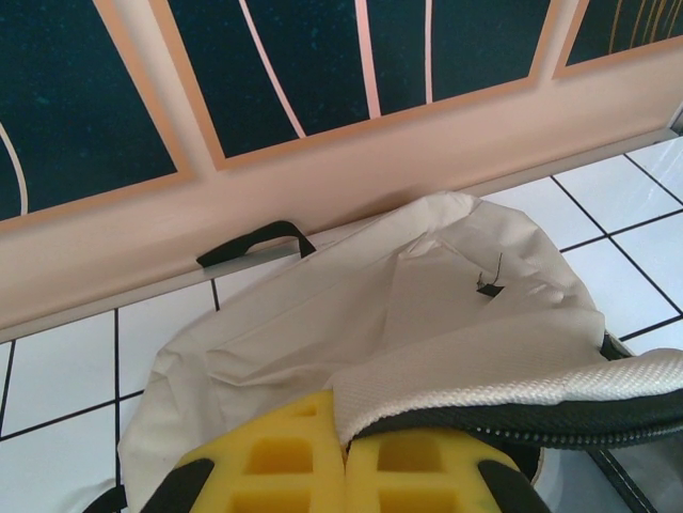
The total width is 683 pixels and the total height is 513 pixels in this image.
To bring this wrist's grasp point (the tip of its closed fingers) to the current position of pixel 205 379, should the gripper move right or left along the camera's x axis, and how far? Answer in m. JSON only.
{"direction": "left", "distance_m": 0.113}

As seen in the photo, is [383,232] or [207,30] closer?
[207,30]

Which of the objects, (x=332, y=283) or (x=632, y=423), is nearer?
(x=632, y=423)

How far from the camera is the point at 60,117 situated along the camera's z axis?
0.304m

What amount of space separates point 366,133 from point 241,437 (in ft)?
1.213

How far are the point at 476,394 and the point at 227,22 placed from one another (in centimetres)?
30.8

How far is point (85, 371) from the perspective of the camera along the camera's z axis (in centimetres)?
38.6

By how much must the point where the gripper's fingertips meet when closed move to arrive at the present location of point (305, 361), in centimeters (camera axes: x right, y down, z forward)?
(-3.0, 5.3, 26.4)

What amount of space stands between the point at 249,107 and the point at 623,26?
1.224ft

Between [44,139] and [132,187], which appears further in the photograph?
[132,187]

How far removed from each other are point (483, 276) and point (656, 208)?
0.225 meters

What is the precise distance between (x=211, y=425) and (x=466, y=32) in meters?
0.384

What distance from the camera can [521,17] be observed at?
0.366m

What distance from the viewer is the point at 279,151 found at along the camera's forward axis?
1.280 feet

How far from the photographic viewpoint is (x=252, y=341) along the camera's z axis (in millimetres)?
372

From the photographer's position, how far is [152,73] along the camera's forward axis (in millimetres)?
302

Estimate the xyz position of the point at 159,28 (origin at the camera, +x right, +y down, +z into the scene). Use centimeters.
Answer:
(-12.2, -15.6, 28.2)

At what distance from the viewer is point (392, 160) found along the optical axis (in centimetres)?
44.4

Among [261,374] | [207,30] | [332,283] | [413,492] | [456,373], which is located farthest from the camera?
[332,283]

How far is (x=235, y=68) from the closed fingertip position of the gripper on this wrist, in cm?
29.9

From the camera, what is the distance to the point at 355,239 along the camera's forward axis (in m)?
0.417

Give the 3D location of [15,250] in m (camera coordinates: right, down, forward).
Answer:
(-0.292, -0.008, 0.377)

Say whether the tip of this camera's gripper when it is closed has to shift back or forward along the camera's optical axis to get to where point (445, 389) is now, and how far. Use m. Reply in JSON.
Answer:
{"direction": "back", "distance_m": 0.019}

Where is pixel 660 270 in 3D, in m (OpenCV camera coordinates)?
(0.310, 0.012, 0.404)

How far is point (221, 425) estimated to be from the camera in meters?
0.321

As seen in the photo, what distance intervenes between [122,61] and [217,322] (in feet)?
0.729

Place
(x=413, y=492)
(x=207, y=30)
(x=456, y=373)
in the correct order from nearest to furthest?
(x=413, y=492) → (x=456, y=373) → (x=207, y=30)
